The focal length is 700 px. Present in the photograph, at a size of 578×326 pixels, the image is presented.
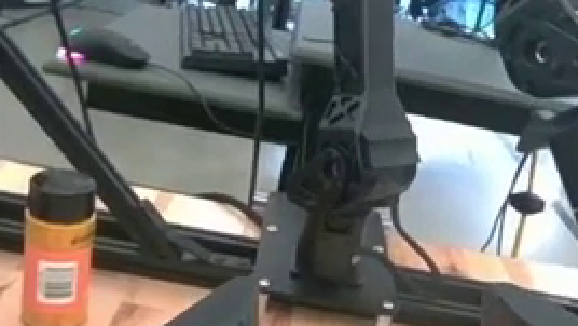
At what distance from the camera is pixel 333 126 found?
0.566 meters

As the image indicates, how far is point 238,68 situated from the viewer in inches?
41.62

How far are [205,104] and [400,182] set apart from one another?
43.0 cm

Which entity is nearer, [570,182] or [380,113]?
[570,182]

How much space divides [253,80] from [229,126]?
12.4cm

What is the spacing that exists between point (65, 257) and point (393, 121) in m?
0.270

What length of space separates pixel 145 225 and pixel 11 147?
8.141ft

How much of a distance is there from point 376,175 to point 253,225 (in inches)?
8.45

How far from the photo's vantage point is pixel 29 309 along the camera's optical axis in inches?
19.90

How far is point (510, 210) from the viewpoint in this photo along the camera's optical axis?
127.5cm

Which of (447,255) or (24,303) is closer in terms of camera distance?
(24,303)

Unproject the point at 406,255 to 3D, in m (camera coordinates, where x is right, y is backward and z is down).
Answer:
(0.126, -0.739, 0.099)

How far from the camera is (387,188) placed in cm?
57.5

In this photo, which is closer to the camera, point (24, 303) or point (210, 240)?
point (24, 303)

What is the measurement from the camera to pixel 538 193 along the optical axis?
1.250 metres

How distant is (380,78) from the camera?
0.563 m

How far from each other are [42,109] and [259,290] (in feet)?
0.742

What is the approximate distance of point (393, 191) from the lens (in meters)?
0.578

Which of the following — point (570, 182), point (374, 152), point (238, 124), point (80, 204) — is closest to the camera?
point (570, 182)

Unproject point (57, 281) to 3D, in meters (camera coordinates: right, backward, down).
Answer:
(-0.162, -0.496, 0.084)

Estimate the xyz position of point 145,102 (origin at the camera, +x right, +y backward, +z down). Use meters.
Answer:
(-0.192, -0.957, -0.080)

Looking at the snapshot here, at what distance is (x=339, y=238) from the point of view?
596 mm

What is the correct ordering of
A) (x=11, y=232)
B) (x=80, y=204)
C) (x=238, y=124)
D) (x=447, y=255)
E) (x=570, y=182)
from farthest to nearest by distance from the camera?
(x=238, y=124) > (x=447, y=255) > (x=11, y=232) > (x=80, y=204) > (x=570, y=182)
